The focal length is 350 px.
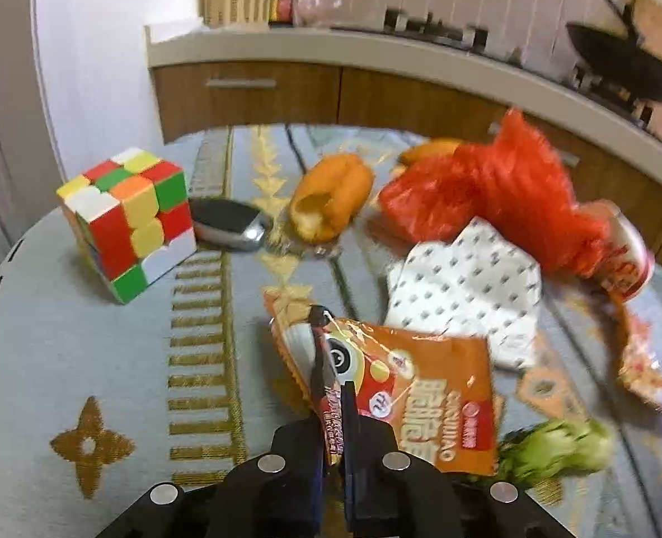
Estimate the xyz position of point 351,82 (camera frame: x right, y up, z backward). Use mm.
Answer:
(30, 284, -466)

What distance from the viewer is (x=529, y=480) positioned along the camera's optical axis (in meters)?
0.10

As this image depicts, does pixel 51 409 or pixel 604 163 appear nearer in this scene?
pixel 51 409

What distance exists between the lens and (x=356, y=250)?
205 mm

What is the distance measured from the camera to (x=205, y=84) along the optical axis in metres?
0.54

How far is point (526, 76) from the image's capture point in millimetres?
352

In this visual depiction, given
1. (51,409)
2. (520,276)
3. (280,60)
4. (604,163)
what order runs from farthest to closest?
(280,60)
(604,163)
(520,276)
(51,409)

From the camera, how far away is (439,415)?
11.8 cm

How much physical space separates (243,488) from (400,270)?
0.14 meters

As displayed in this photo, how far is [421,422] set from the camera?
4.58 inches

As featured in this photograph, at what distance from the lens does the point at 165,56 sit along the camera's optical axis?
0.51 meters

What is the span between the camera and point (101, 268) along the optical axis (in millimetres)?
140

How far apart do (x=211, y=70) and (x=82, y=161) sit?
0.913 ft

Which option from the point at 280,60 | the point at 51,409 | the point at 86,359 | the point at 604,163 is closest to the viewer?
the point at 51,409

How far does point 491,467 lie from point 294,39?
55.3 centimetres

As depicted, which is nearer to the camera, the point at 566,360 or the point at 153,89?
the point at 566,360

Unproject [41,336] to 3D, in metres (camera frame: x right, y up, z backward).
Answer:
(-0.156, -0.030, -0.133)

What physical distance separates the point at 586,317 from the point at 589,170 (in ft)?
1.14

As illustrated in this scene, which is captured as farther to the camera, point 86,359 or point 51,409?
point 86,359

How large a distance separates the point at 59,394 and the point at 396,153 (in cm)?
32.7

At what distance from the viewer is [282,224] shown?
0.21 meters

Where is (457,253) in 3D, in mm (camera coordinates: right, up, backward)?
(69, 10, -180)

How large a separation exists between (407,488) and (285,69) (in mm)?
565
